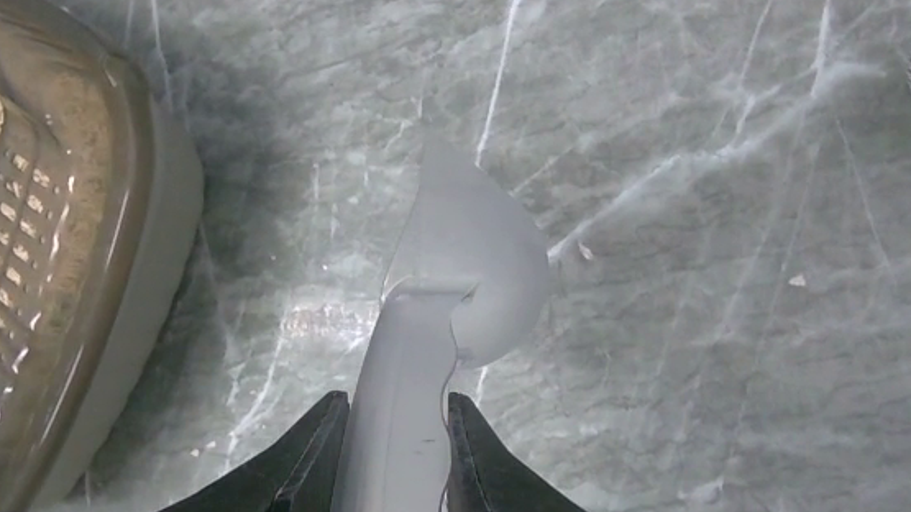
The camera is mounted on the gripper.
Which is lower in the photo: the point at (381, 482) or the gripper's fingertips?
The point at (381, 482).

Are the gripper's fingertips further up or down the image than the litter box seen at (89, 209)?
Down.

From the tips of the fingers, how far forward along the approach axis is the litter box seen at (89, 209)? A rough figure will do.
11 centimeters.

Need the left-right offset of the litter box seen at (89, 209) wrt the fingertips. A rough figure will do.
Left by 12 centimeters.

